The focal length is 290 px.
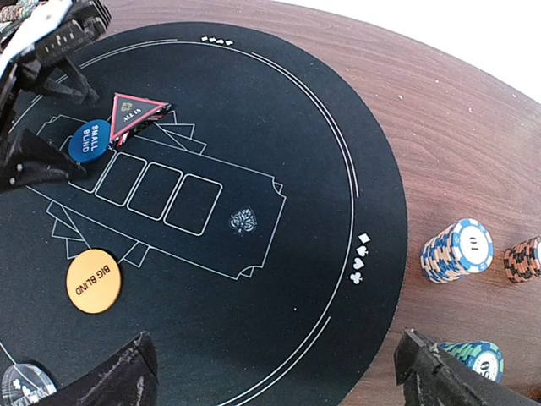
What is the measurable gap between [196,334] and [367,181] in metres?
0.18

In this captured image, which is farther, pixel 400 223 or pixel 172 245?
pixel 400 223

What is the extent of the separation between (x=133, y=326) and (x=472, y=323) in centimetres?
27.2

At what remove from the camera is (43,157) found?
15.4 centimetres

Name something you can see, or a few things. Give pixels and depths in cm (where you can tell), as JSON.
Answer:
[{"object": "orange button", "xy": [94, 280], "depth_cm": 17.9}, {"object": "clear round disc", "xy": [21, 385]}, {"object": "brown table", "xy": [472, 111], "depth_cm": 30.4}]

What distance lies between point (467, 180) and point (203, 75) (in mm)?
298

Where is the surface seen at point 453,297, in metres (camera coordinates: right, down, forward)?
(0.151, 0.082, 0.201)

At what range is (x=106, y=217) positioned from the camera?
0.20 meters

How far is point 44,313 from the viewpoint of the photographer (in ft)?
0.54

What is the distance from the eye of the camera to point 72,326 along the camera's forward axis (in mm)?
164

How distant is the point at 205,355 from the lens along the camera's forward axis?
170mm

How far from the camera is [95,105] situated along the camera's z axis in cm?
25.2

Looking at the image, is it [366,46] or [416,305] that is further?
[366,46]

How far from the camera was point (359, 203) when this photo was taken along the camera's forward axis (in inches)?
8.96

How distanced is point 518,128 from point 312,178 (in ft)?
1.15

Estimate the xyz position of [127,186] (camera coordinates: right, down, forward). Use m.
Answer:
(-0.122, -0.012, 0.216)

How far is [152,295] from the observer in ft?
0.60

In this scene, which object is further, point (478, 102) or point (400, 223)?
point (478, 102)
